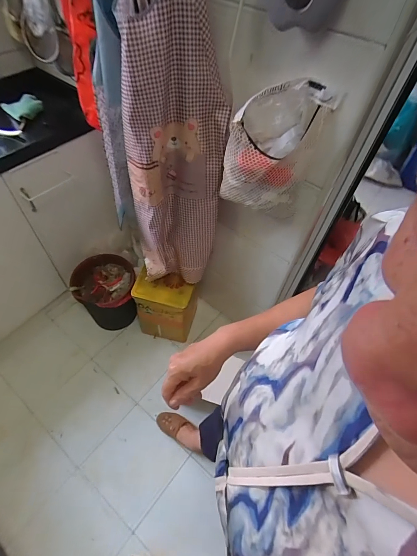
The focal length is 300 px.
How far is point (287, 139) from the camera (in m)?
0.67
